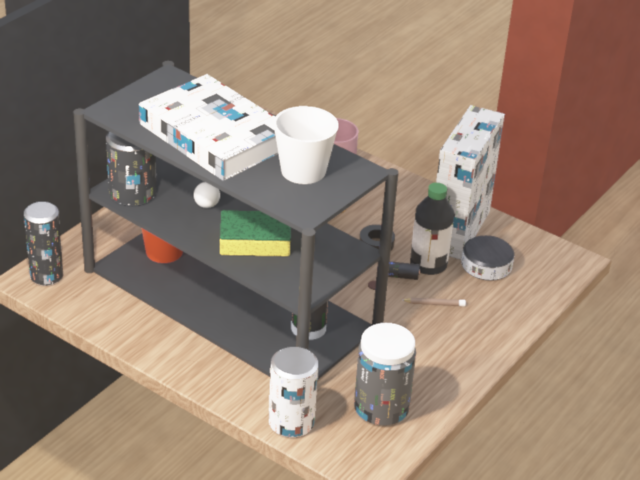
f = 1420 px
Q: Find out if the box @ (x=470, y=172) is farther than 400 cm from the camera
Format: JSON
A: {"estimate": false}
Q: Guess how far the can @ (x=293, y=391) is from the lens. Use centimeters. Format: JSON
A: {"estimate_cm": 198}
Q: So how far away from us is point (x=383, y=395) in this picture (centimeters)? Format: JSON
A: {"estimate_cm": 202}
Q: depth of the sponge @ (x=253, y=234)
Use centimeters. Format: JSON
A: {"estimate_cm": 210}
